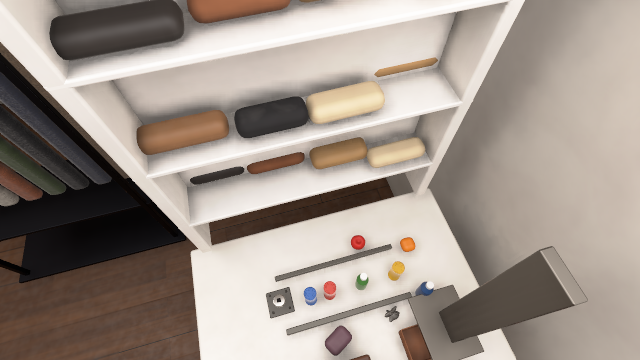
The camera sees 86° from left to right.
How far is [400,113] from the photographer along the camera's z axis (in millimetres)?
909

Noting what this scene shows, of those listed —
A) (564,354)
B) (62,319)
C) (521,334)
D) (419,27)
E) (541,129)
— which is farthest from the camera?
(62,319)

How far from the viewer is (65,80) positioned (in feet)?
1.857

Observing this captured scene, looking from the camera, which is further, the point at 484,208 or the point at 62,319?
the point at 62,319

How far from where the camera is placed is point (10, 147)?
154.9 centimetres

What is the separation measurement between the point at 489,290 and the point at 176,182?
901 mm

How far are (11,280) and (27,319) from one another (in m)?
0.310

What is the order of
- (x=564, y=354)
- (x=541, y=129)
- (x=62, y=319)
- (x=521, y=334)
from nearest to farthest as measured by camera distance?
(x=541, y=129), (x=564, y=354), (x=521, y=334), (x=62, y=319)

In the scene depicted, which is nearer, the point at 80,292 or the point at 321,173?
the point at 321,173

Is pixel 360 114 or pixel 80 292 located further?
pixel 80 292

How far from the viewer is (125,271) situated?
2223 mm

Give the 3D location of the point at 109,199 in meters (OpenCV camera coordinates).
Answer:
(-1.172, 0.109, 1.923)

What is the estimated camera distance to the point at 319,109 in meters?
0.847

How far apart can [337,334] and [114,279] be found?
1.728 metres

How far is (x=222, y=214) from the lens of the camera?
3.606ft

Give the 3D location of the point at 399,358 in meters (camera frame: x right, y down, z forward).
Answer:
(0.265, 0.595, 1.151)

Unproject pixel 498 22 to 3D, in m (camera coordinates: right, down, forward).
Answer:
(0.375, -0.331, 0.726)

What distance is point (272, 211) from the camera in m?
2.422

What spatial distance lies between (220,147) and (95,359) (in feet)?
6.146

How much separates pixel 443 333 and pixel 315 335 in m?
0.425

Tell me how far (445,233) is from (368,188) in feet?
3.781

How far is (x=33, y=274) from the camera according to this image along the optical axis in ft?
7.206

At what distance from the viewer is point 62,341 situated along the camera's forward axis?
201.9 centimetres
